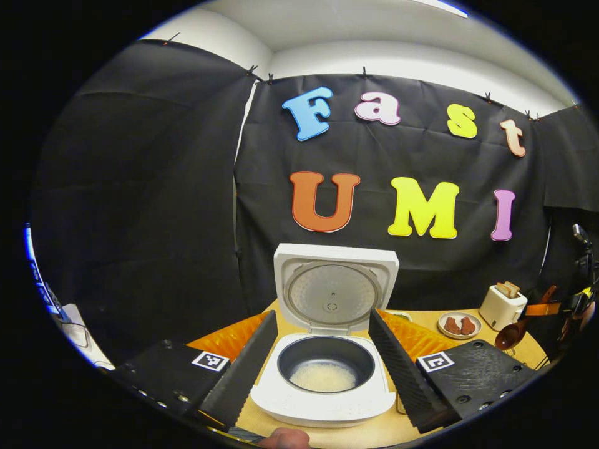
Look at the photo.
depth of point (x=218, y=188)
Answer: 858 mm
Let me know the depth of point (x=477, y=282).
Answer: 622 mm
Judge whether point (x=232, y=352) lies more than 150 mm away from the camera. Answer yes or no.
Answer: No
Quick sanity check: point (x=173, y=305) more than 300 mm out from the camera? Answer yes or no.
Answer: Yes
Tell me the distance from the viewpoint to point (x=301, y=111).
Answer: 878 mm
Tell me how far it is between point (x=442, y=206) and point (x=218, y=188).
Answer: 1019 mm
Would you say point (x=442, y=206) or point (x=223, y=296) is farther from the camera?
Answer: Point (x=223, y=296)
